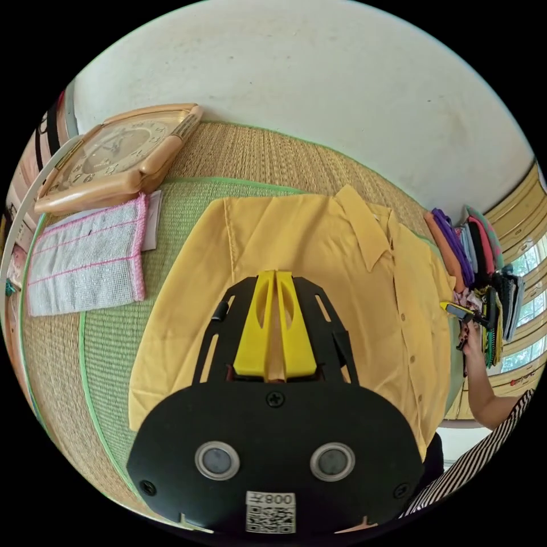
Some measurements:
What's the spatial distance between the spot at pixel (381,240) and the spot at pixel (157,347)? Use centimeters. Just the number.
39.4
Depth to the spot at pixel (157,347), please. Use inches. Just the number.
5.2
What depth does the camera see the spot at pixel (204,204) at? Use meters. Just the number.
0.224
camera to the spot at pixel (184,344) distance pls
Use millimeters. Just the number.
142
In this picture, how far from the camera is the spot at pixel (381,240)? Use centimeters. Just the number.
27.5
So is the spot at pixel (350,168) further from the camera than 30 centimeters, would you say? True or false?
True
